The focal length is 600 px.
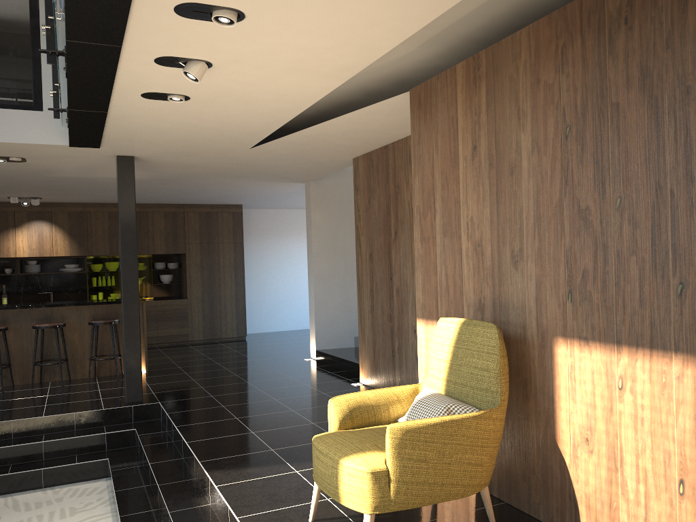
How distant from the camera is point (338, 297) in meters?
9.19

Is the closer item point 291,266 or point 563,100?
point 563,100

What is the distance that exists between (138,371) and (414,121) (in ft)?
13.7

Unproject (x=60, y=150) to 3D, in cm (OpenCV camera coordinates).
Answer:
(-294, -121, 616)

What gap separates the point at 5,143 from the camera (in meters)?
5.73

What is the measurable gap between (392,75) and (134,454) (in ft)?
14.2

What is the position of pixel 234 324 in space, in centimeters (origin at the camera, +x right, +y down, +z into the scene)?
(-225, 110, 1198)

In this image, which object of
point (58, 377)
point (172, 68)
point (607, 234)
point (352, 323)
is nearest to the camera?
point (607, 234)

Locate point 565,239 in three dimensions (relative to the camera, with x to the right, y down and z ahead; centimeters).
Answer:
(110, -15, 305)

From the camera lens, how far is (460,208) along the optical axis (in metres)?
3.87

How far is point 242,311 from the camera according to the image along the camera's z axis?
39.5ft

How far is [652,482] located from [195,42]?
3167 mm

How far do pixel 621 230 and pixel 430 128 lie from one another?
1758 mm

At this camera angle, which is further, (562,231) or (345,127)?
(345,127)

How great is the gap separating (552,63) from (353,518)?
2.69 metres

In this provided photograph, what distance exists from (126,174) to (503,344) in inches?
191

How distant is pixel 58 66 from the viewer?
4168mm

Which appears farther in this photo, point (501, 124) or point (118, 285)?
point (118, 285)

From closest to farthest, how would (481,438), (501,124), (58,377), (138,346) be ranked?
(481,438), (501,124), (138,346), (58,377)

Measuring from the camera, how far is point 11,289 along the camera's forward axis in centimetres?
1107

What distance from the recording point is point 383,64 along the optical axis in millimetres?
4778

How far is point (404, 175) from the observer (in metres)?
6.11

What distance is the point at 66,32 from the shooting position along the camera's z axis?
311cm
